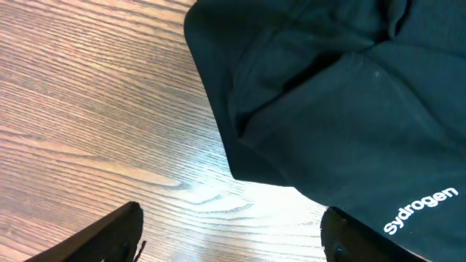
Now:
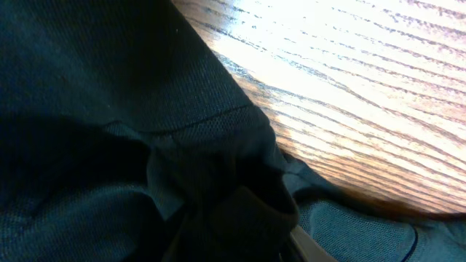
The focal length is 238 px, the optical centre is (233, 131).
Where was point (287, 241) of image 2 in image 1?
on the gripper
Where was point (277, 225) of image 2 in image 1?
on the gripper
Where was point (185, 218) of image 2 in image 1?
on the gripper
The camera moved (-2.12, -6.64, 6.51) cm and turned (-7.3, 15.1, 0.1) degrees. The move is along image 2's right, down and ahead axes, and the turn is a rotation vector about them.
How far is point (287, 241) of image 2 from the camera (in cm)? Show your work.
Same point in image 1: it moves with the camera, so can't triangulate
Depth: about 6.8 cm
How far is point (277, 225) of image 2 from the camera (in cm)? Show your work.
Same point in image 1: it moves with the camera, so can't triangulate
Depth: about 7.7 cm
